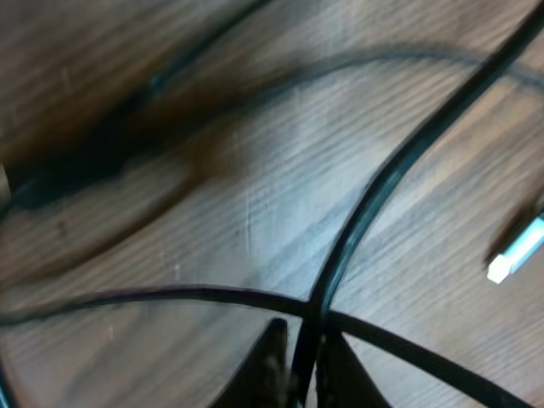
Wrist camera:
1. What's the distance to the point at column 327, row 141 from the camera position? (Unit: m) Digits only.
0.122
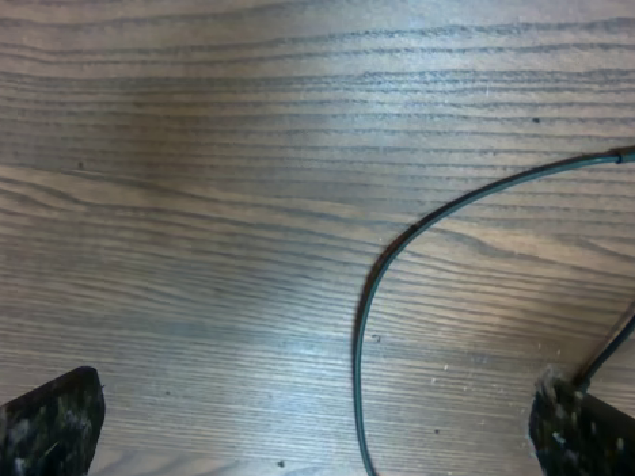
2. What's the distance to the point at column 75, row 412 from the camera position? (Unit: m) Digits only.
0.085
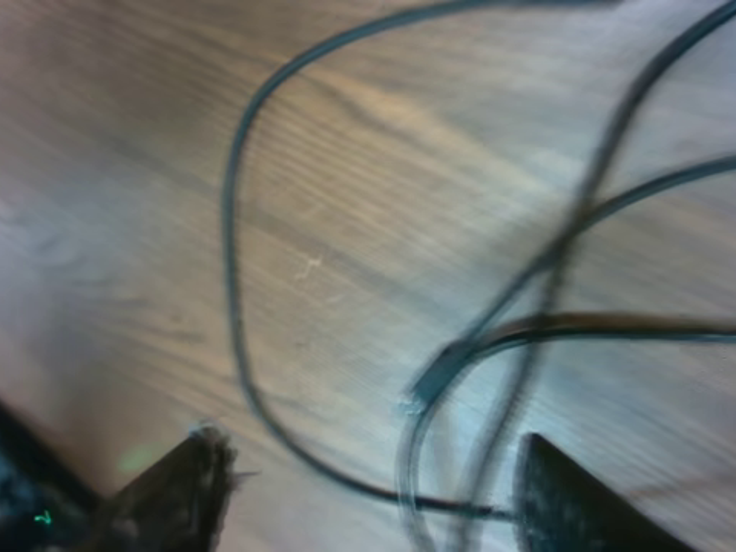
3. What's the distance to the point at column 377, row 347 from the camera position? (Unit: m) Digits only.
0.232
